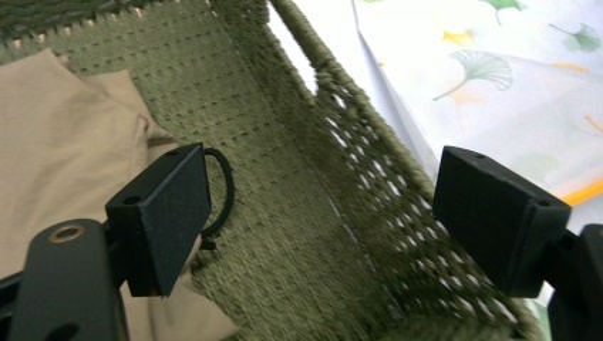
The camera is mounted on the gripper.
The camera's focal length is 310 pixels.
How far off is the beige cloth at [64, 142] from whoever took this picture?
8 in.
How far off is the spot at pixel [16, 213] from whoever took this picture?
7 in.
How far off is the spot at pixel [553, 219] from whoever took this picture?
3 in.
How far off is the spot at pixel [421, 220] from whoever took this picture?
6 in.
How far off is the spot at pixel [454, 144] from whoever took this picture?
11 in.
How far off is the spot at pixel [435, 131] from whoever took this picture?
11 in.
